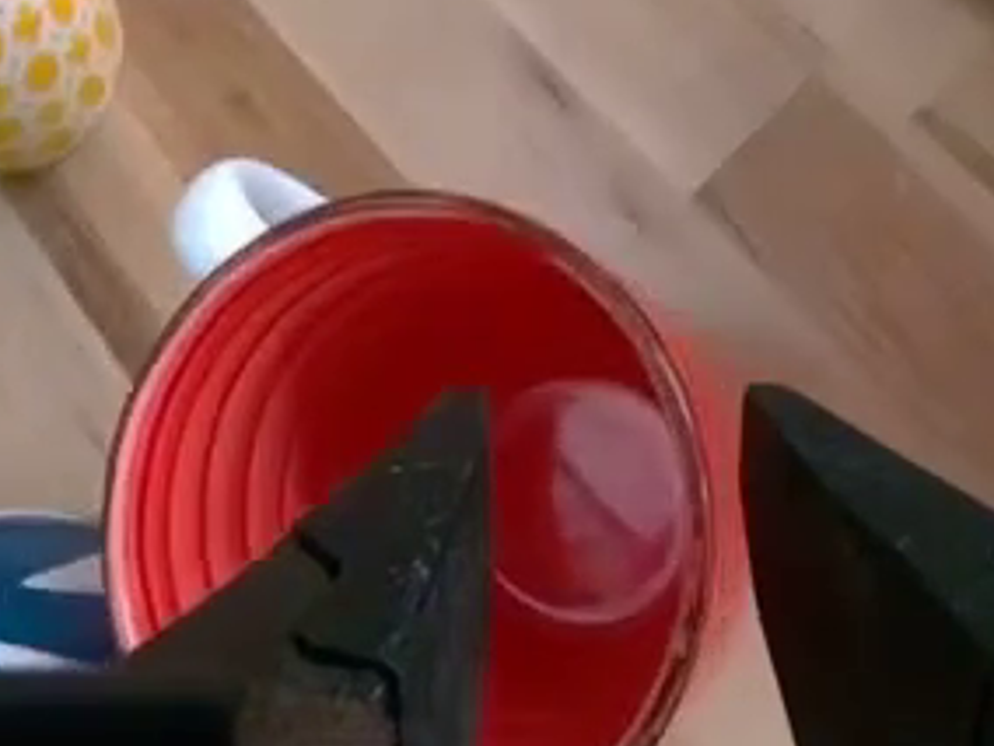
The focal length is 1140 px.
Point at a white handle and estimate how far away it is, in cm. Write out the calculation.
Location: (232, 204)
Opposite edges: (171, 244), (287, 171)
Apparent size = sqrt((287 - 171)**2 + (244 - 171)**2) = 137 px
Physical size ~ 2.4 cm
Distance from the camera = focal length * physical size / apparent size = 1140 * 2.4 / 137 = 20.0 cm
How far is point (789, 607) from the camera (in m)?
0.09
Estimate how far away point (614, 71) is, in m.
0.26
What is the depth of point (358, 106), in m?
0.28
